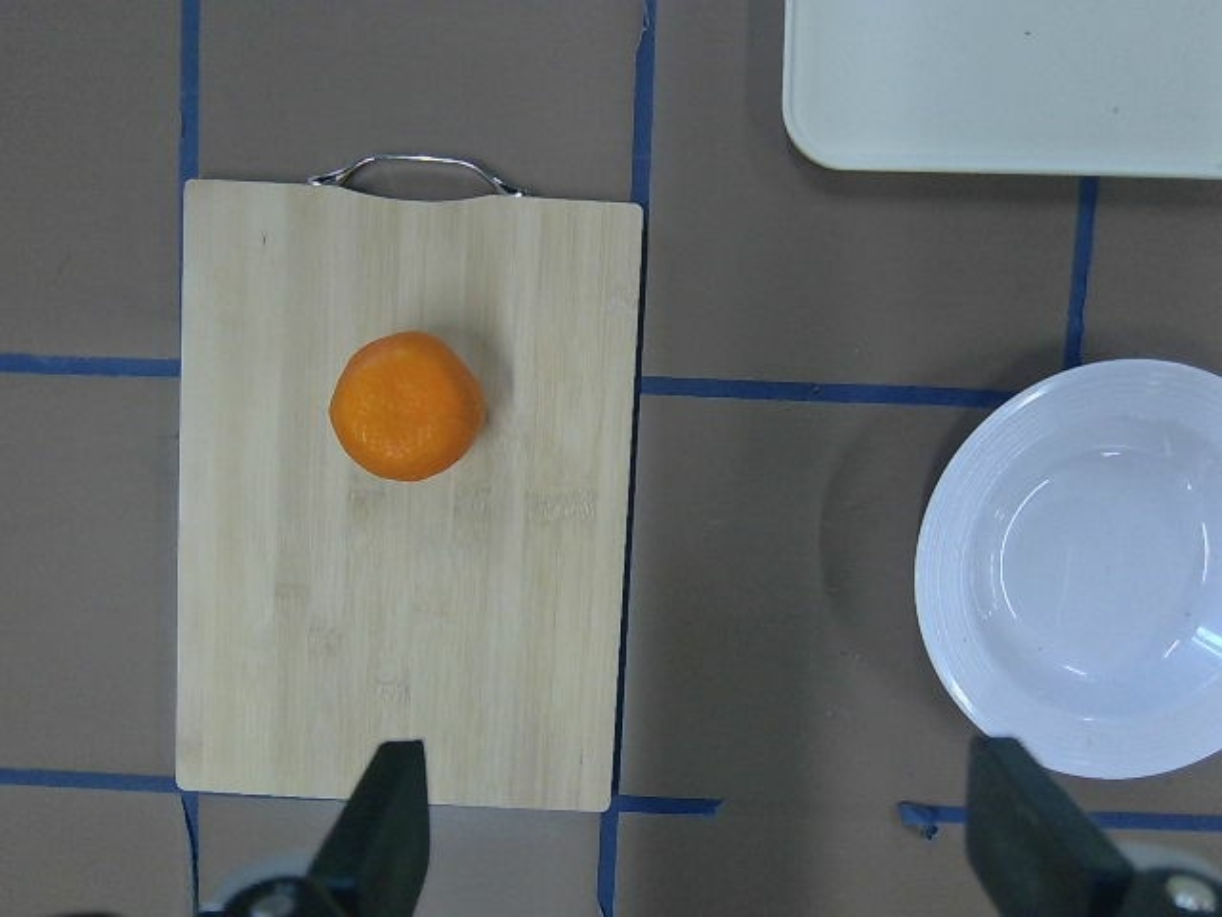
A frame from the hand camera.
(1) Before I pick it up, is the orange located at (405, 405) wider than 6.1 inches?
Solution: no
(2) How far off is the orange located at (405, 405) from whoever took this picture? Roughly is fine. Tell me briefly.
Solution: Somewhere near 16 inches.
